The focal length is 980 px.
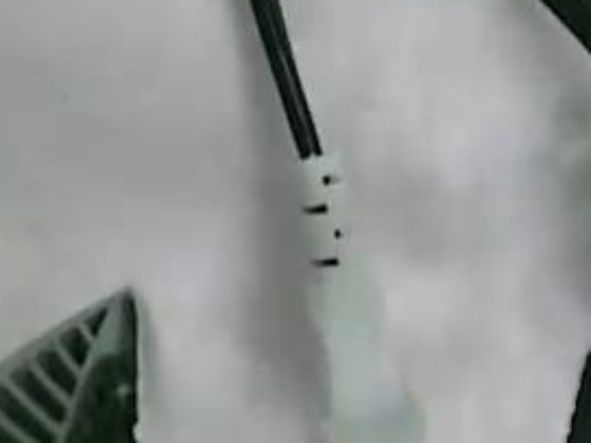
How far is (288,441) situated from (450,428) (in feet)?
0.080

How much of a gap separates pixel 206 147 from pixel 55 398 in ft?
0.152

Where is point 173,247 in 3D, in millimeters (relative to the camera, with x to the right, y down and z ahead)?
(-18, 4, 145)

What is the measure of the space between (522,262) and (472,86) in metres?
0.026

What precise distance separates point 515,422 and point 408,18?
0.062m

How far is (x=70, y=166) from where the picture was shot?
0.469 feet

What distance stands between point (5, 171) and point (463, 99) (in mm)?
67

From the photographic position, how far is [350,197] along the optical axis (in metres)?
0.143

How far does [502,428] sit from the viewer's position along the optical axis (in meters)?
0.153

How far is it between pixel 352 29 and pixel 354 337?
0.044 meters

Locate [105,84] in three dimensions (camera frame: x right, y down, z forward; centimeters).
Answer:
(-2.7, -2.0, 13.9)

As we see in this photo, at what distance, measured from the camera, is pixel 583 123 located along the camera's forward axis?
0.138 metres

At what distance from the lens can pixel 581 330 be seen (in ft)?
0.489

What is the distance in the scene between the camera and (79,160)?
143mm

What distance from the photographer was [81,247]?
0.147 metres

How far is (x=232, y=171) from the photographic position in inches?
5.61

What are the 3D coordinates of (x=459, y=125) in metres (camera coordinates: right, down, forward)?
(0.023, -0.013, 0.139)

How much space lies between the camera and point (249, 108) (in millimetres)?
139
